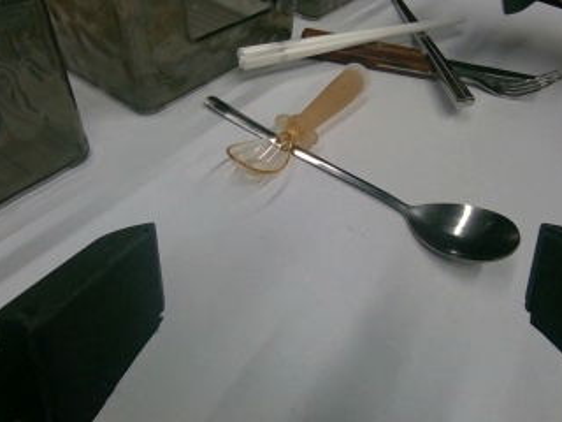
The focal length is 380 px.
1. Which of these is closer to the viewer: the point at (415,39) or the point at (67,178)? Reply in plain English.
Between the point at (415,39) and the point at (67,178), the one that comes first in depth is the point at (67,178).
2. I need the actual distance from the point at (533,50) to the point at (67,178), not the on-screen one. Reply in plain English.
The actual distance between the point at (533,50) and the point at (67,178) is close to 0.408 metres.
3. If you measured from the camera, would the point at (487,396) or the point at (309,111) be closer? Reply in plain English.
For the point at (487,396) versus the point at (309,111), closer to the camera is the point at (487,396).
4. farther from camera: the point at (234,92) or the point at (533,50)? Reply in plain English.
Comparing how far the point at (234,92) and the point at (533,50) are from the camera, the farther is the point at (533,50).
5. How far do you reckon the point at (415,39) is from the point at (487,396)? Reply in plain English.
In the real scene, the point at (415,39) and the point at (487,396) are separated by 0.297 metres, point to point.
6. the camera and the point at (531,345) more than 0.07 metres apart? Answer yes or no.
yes
